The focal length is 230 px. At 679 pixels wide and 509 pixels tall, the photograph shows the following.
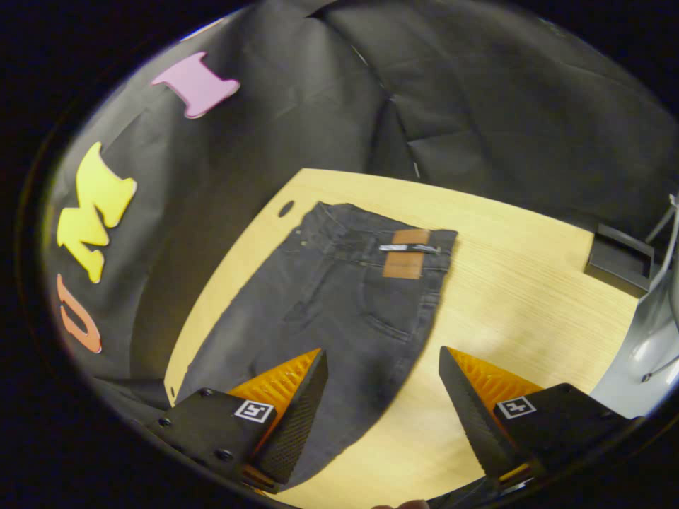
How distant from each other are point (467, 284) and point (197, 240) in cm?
64.7

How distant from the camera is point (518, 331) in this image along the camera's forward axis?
0.13 meters

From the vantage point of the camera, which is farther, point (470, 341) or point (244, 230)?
point (244, 230)

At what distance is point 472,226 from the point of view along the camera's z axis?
21.2cm

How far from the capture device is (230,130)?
473mm

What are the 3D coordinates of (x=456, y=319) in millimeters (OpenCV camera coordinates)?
(101, 65, 173)

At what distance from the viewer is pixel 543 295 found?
0.429ft

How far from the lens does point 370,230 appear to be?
28.1cm

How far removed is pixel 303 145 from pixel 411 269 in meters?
0.59

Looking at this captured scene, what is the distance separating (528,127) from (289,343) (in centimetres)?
87.5

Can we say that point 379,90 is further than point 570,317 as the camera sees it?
Yes

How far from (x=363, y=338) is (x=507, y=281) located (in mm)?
150

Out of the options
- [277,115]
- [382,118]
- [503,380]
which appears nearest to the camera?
[503,380]

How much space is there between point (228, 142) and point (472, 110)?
73.2 centimetres

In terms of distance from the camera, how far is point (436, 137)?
2.165 feet

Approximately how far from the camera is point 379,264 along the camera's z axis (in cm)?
24.1

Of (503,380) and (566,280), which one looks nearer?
(503,380)

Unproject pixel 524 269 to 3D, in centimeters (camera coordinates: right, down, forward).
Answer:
(16.5, 1.5, 15.4)

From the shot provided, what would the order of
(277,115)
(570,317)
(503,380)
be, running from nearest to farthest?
(503,380), (570,317), (277,115)

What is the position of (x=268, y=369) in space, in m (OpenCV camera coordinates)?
(-0.101, 0.168, 0.254)

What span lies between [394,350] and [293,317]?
151 millimetres

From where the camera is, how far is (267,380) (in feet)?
0.32

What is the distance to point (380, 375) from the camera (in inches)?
6.86
